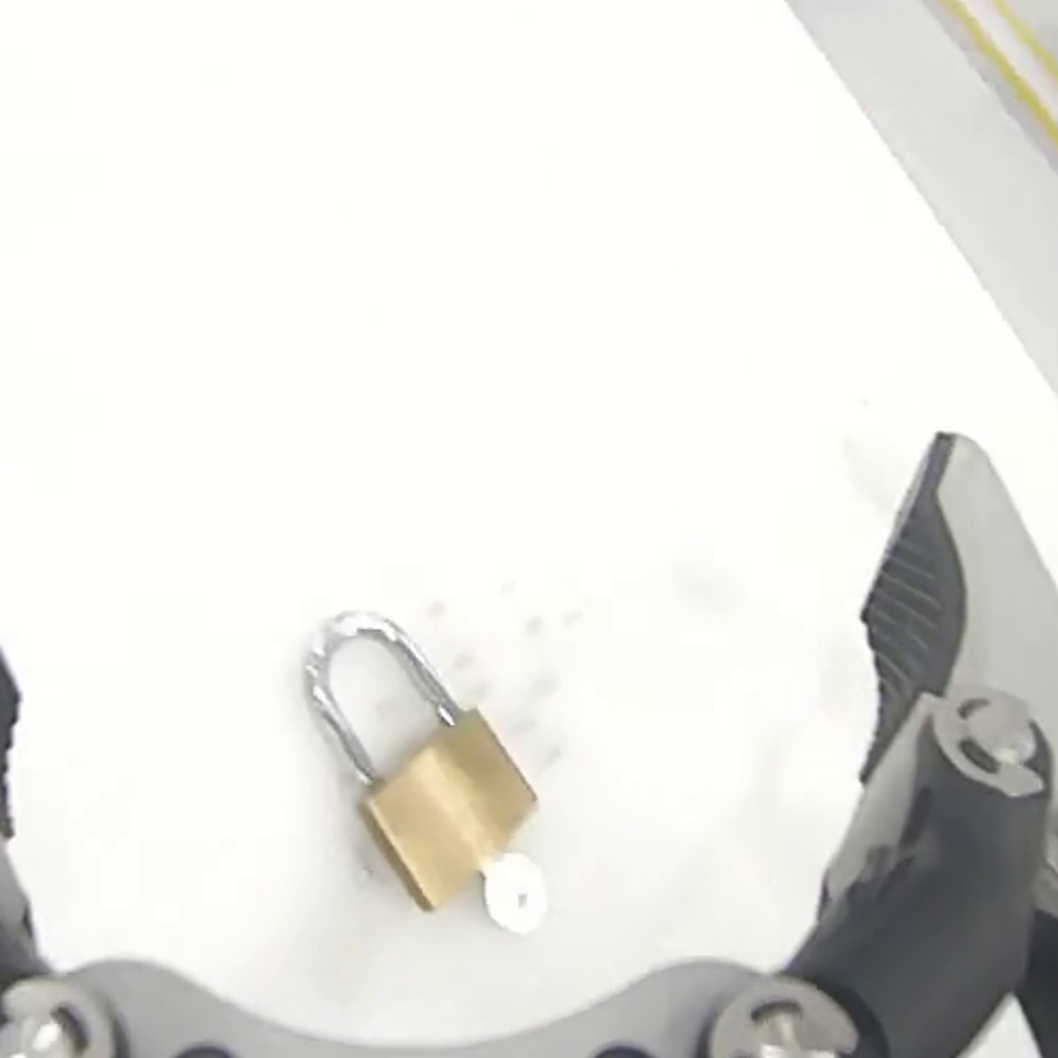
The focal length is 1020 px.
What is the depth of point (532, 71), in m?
0.46
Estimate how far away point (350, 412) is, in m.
0.33
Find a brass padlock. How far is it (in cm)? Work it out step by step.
Position in the image: (451, 803)
Edge pixels: (328, 623), (528, 930)
Apparent span = sqrt((528 - 328)^2 + (930 - 623)^2) = 366 px
True span ≈ 10.1 cm
Distance from the camera = focal length * true span / apparent span = 1020 * 10.1 / 366 = 28.1 cm
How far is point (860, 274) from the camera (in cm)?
52.1
